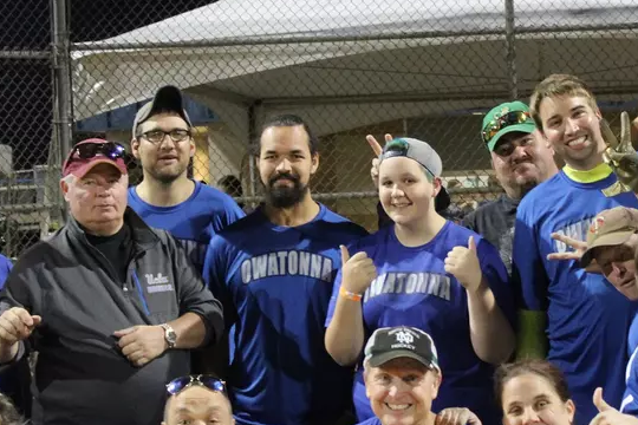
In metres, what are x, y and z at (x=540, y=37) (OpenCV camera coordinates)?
(1.68, -1.33, 7.68)

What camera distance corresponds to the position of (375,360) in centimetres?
329

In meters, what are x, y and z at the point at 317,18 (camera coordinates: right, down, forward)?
(-0.01, -1.57, 8.25)

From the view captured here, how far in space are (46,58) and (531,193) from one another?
3.70 m

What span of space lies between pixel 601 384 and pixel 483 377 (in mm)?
427

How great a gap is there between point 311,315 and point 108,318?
756mm

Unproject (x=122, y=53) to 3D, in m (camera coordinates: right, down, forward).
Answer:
(-1.27, -1.03, 6.71)

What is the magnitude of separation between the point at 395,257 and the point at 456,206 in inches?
111

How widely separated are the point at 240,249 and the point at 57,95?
9.44ft

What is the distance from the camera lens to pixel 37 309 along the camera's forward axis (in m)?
3.82

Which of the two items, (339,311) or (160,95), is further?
(160,95)

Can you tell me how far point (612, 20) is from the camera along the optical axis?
7553mm

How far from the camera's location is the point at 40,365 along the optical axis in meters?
3.84

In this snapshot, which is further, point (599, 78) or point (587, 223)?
point (599, 78)

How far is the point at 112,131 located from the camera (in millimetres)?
11427

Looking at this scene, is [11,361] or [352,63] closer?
[11,361]

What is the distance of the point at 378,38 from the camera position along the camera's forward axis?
6.65 m

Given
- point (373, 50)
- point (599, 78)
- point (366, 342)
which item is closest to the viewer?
point (366, 342)

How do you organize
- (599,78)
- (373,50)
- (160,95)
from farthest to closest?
(599,78), (373,50), (160,95)

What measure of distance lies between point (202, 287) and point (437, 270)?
92 cm

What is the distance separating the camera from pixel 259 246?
4.06 meters

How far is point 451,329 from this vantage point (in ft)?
12.0

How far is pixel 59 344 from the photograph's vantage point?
3796mm
